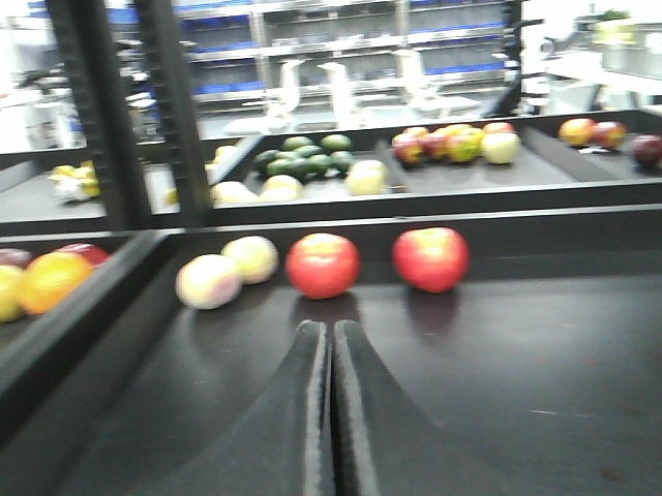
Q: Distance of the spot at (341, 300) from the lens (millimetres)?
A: roughly 732 millimetres
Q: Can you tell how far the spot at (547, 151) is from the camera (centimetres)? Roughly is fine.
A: roughly 132 centimetres
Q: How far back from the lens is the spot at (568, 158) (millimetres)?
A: roughly 1193 millimetres
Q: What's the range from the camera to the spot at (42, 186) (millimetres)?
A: roughly 1523 millimetres
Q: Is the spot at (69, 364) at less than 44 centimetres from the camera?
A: no
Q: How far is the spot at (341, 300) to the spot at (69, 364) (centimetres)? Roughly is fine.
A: roughly 35 centimetres
